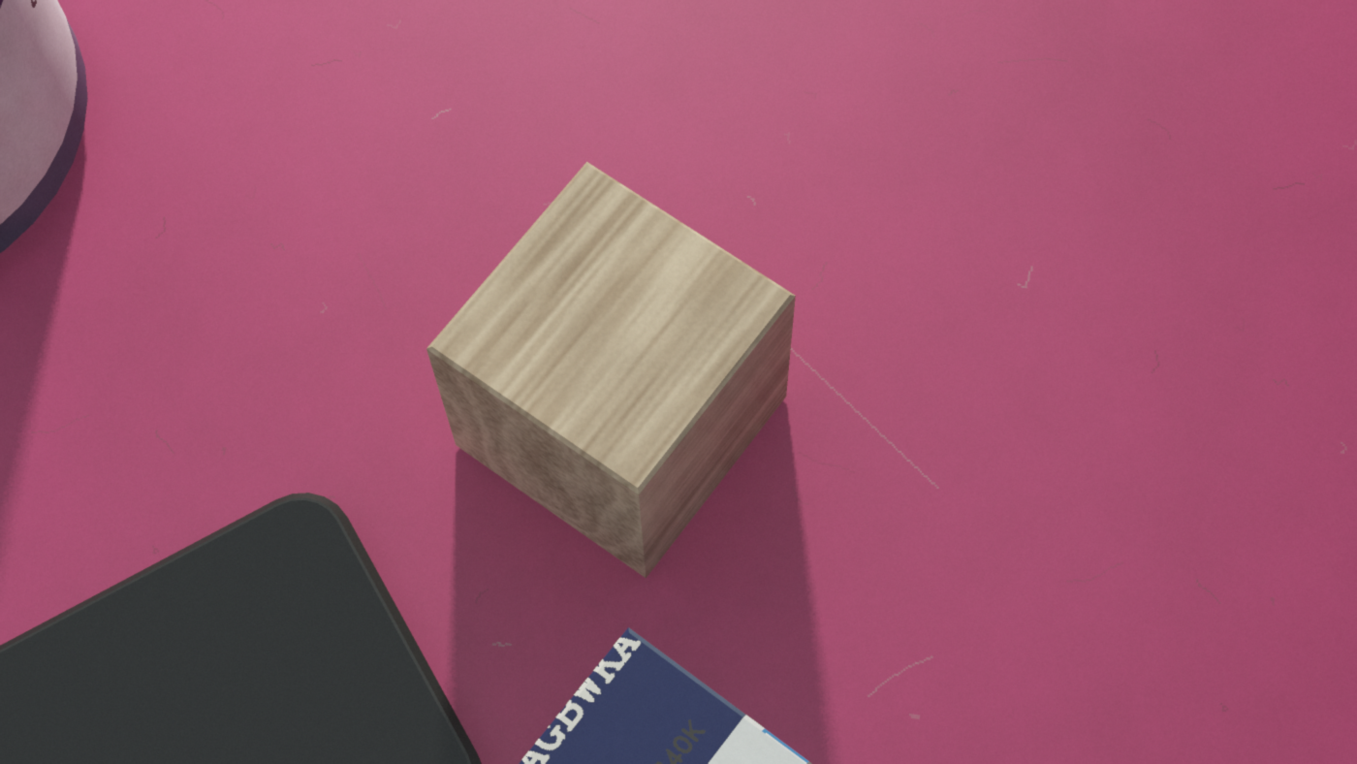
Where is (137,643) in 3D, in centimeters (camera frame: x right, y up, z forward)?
(-9.3, -4.5, 34.6)

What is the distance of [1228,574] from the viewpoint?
35.8 centimetres

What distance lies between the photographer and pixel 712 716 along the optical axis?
309mm

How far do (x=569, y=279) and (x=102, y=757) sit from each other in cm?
11.3

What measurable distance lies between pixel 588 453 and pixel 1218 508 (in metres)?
0.12

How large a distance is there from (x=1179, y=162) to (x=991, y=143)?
37 mm

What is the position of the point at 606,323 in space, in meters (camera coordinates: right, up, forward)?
(-0.012, 0.010, 0.331)

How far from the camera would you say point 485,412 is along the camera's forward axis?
338 mm

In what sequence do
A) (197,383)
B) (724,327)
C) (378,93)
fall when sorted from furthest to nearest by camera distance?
(378,93), (197,383), (724,327)

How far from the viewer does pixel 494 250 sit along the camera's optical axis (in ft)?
1.26

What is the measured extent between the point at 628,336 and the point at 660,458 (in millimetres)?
22

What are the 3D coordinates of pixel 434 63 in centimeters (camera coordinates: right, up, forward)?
(-4.9, 6.4, 40.3)

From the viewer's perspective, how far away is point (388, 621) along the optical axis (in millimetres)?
347

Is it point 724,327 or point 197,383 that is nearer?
point 724,327

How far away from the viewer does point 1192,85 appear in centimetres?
39.8

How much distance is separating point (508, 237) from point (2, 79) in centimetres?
9.6

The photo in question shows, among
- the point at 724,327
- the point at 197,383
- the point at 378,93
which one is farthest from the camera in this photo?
the point at 378,93

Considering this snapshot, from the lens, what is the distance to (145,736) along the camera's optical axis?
340mm

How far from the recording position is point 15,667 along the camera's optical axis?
1.132 feet

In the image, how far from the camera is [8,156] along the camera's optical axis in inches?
14.35

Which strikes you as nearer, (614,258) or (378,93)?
(614,258)
